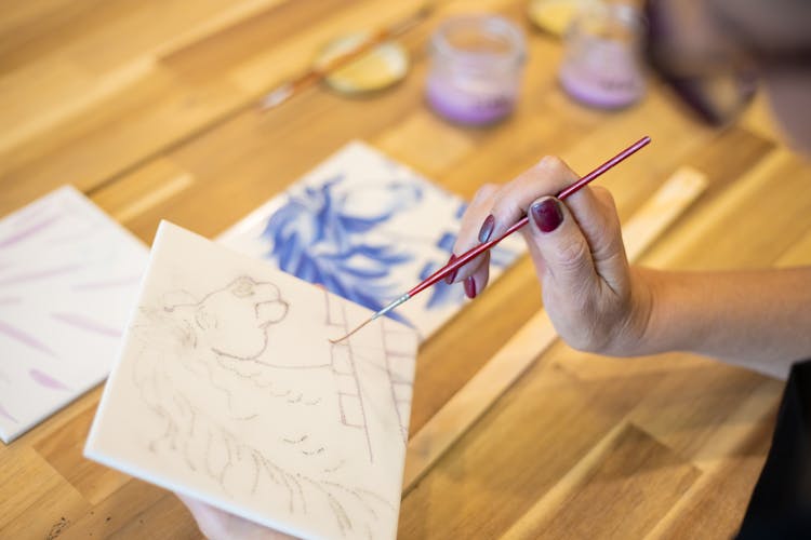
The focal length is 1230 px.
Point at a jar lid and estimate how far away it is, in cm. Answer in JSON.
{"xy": [363, 66], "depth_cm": 82.4}
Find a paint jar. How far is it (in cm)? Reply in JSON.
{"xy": [475, 68], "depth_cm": 78.9}
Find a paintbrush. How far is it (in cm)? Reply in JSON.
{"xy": [492, 242], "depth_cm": 59.5}
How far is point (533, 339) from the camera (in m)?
0.67
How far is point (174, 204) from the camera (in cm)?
72.0
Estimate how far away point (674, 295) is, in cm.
63.9
